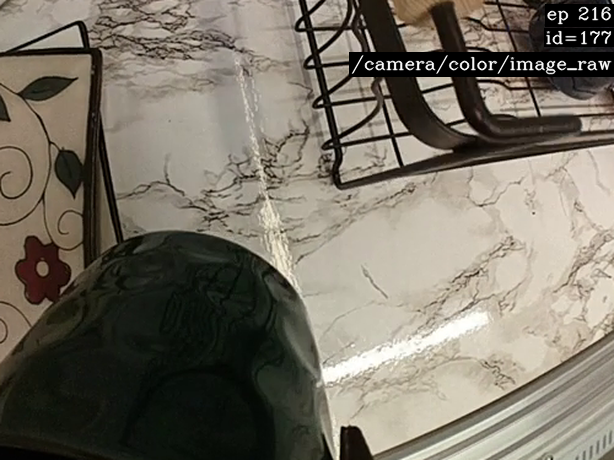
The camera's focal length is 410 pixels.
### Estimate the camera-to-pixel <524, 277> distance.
Approximately 293 millimetres

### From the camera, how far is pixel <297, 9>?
Approximately 266 millimetres

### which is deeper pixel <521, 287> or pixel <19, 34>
Pixel <521, 287>

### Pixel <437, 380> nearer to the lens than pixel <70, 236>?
No

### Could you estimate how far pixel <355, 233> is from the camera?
Approximately 266 millimetres

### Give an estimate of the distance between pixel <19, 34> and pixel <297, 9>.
Approximately 203 millimetres

